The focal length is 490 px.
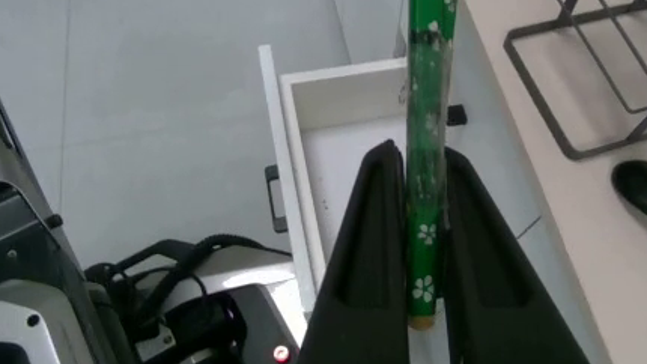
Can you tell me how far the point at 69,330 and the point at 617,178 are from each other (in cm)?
38.7

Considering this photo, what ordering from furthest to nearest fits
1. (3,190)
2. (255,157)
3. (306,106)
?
(255,157), (306,106), (3,190)

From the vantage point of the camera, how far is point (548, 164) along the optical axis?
1.112 ft

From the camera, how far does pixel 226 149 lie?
1.232 m

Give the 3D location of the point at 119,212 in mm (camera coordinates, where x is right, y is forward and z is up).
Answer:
(-471, 1208, -73)

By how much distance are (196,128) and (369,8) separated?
586 mm

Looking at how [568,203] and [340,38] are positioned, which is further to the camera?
[340,38]

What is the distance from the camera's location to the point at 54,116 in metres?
1.341

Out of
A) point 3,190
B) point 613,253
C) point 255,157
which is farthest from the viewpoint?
point 255,157

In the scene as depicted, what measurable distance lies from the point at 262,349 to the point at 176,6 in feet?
3.353

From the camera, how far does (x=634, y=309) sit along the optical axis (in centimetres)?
29.5

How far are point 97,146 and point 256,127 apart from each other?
400 mm

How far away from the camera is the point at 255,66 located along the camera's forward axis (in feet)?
4.310

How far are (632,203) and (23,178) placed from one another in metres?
0.436

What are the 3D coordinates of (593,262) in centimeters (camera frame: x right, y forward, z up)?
(18.0, 30.9, -5.4)

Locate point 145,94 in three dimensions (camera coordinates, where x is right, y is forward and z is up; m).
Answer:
(-0.457, 1.328, 0.228)

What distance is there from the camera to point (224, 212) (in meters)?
1.169

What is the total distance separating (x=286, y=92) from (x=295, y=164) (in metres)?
0.117

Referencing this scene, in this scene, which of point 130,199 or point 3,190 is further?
point 130,199

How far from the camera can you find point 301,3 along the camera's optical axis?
136.6cm

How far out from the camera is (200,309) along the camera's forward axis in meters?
0.870

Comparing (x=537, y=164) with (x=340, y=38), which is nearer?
(x=537, y=164)

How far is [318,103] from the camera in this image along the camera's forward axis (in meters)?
0.760
